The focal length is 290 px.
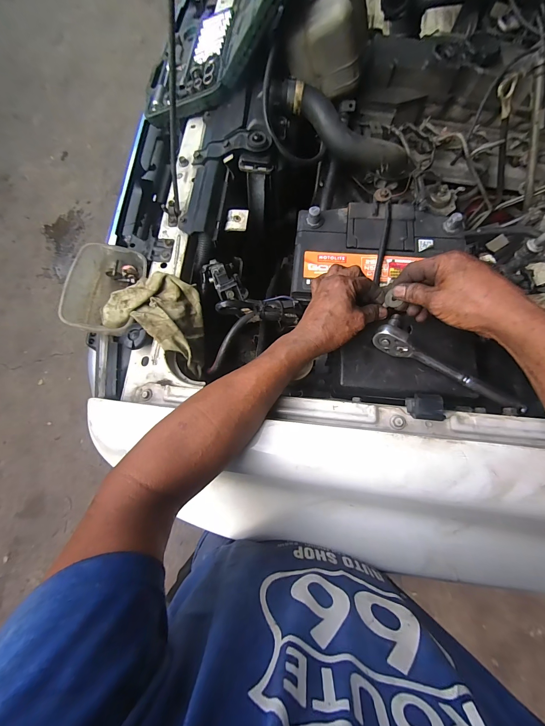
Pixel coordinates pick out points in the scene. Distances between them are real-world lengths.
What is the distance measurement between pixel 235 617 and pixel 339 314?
11.68 inches

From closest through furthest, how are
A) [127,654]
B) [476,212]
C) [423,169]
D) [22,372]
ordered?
[127,654] < [423,169] < [476,212] < [22,372]

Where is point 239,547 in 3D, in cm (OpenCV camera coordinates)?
(-3.8, 21.6, 34.0)

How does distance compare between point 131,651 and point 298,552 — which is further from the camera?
point 298,552

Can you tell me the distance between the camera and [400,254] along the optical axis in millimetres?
433

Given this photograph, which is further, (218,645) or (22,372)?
(22,372)

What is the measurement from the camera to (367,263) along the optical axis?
1.415 feet

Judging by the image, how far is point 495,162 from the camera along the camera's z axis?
618mm

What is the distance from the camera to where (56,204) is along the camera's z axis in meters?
1.678

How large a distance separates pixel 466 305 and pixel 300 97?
468 millimetres

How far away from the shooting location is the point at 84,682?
14.1 centimetres

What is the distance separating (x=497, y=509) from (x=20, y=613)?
389 mm

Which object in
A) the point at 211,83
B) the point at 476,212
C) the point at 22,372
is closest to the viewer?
the point at 211,83

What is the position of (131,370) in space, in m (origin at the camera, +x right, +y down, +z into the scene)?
(-0.212, 0.011, 0.437)

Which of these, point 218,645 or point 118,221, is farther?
point 118,221

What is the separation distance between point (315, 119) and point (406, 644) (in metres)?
0.705

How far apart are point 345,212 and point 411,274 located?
0.177 meters

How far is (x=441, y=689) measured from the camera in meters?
0.189

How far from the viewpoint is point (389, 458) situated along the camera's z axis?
0.302m

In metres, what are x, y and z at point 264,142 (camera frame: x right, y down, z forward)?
(-0.012, -0.362, 0.477)

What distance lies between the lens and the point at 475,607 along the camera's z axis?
1125 millimetres

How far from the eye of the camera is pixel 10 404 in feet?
4.406

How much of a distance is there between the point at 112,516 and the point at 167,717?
11.7 centimetres
